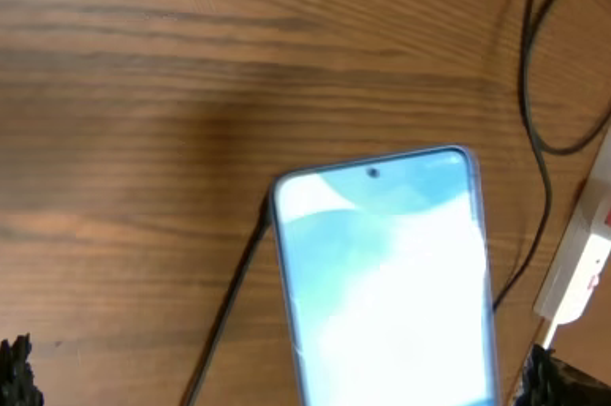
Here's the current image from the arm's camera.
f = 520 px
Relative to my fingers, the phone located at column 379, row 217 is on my right.
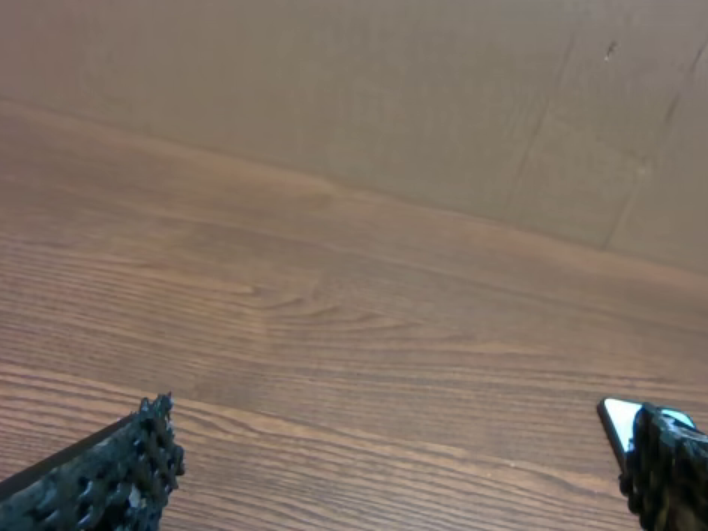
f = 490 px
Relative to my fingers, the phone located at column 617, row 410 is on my right.
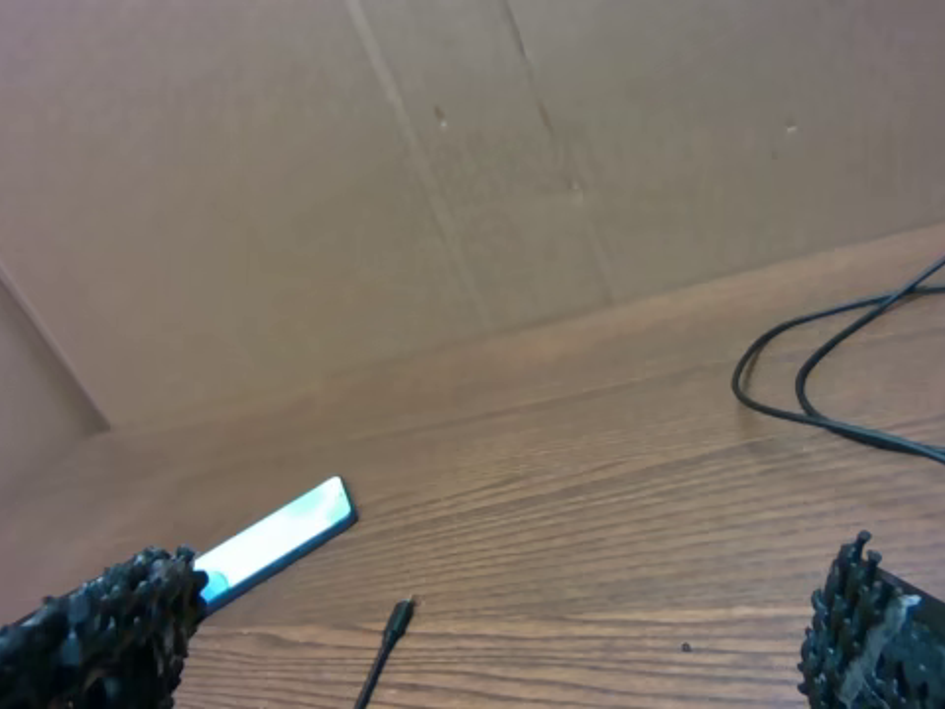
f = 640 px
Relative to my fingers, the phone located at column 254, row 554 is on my left.
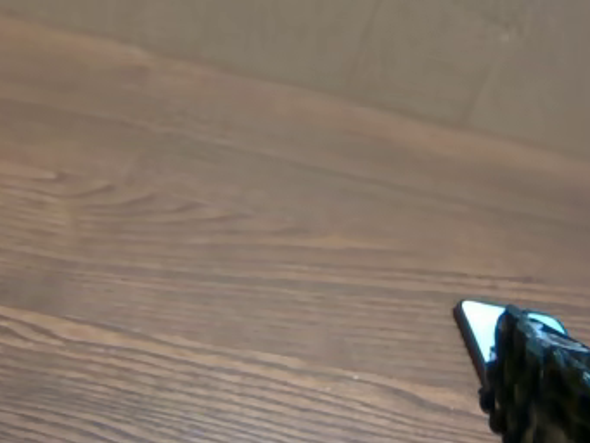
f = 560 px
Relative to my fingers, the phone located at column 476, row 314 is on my right.
